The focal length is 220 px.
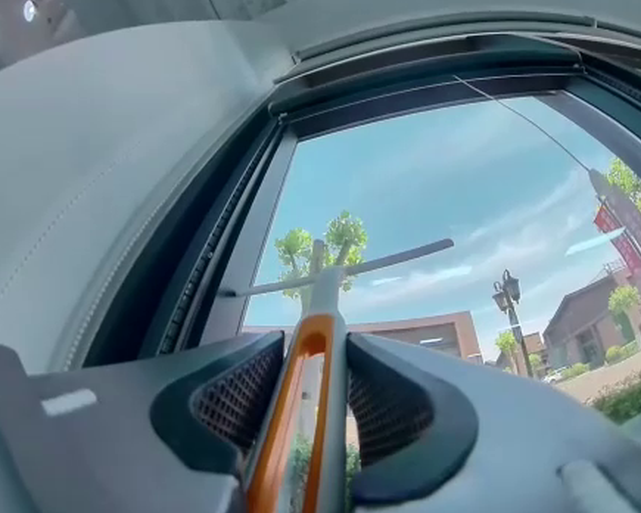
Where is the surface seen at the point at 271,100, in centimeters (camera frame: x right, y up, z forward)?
(-12.7, 39.5, 48.1)

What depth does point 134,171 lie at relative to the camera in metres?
0.206

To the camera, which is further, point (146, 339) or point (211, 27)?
point (211, 27)

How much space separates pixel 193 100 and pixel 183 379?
1.361ft

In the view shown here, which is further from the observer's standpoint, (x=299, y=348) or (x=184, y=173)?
(x=184, y=173)

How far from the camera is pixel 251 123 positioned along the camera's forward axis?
0.414 m

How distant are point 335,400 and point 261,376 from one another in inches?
1.29

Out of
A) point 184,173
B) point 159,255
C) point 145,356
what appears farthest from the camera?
point 184,173

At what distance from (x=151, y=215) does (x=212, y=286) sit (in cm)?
11.8

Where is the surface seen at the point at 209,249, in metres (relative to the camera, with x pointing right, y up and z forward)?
(-0.126, 0.005, 0.240)

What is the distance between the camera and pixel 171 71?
24.0cm

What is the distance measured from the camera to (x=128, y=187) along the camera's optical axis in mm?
200

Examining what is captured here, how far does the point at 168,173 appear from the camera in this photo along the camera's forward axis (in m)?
0.254

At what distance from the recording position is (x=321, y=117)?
451 mm

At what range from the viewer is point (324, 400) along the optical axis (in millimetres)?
78

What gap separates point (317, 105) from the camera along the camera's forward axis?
1.425 feet
